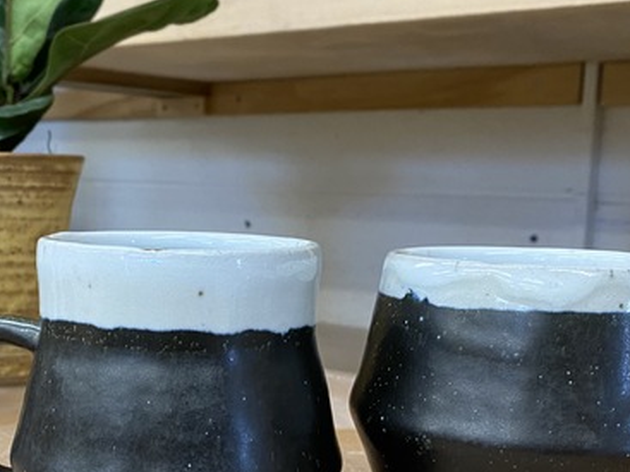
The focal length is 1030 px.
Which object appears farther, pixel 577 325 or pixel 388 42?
pixel 388 42

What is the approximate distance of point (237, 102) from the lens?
1.47m

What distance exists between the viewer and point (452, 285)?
0.37m

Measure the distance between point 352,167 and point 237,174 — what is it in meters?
0.19

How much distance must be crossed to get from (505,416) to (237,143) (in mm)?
1159

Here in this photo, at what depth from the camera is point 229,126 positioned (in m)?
1.49

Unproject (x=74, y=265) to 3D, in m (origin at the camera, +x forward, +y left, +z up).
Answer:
(0.36, 0.08, -0.01)

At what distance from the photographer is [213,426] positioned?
34cm

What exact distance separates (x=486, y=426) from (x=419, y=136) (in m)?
1.00

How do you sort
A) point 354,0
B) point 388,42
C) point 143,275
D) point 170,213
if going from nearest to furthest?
point 143,275
point 354,0
point 388,42
point 170,213

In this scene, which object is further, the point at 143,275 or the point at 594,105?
the point at 594,105

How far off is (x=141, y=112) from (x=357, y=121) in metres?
0.37

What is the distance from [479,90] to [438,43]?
29cm

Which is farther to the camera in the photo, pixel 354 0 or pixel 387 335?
pixel 354 0

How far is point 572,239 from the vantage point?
123 centimetres

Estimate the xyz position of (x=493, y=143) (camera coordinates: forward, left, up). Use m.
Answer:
(1.28, -0.21, 0.11)

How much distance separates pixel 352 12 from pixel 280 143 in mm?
665

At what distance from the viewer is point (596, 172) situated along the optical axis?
4.02 feet

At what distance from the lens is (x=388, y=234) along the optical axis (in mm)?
1365

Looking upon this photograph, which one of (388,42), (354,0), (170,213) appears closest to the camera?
(354,0)

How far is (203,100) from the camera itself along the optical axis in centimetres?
150

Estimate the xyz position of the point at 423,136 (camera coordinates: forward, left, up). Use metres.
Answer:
(1.33, -0.13, 0.12)

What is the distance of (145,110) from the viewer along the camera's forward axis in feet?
5.11
